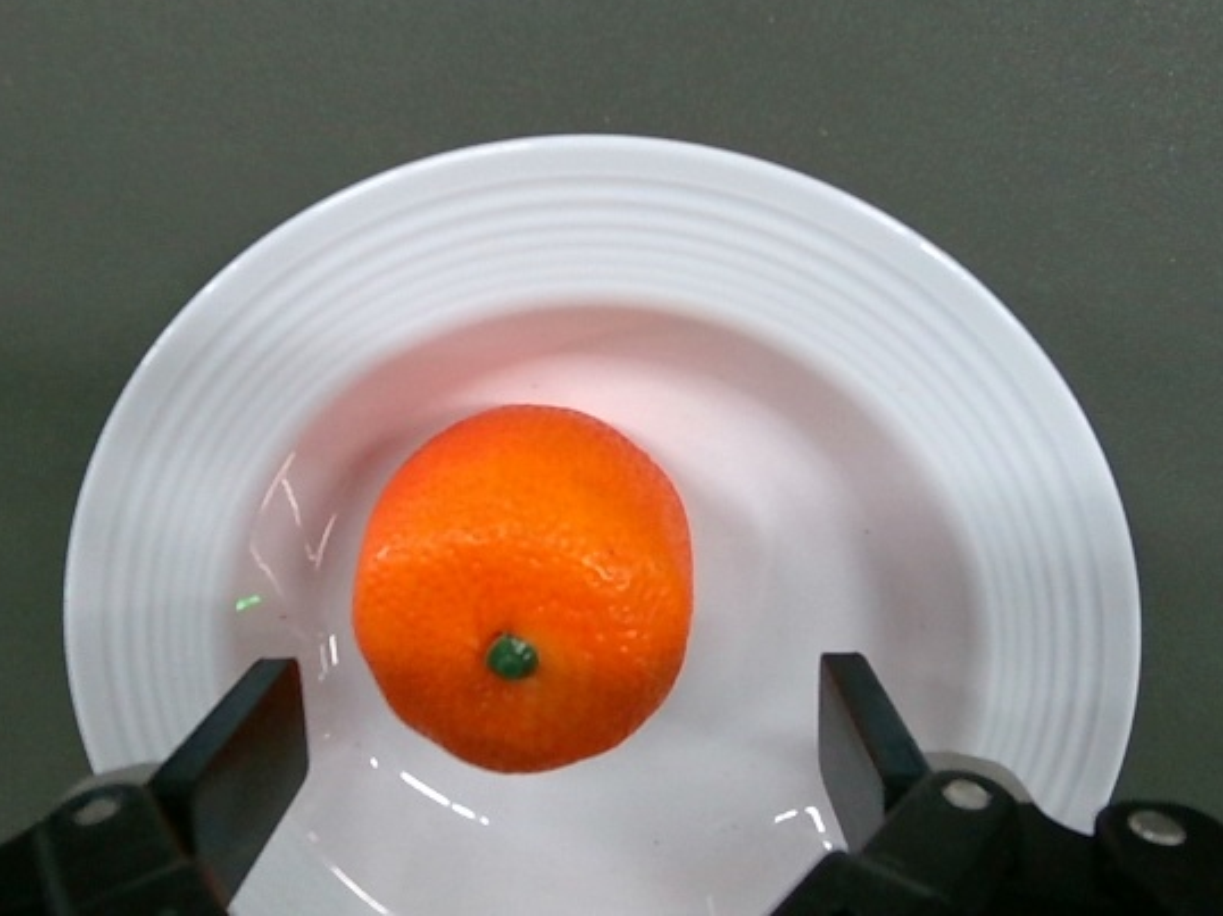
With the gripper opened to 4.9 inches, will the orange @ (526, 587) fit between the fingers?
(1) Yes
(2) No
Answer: (1) Yes
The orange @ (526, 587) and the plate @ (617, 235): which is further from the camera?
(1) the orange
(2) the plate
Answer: (2) the plate
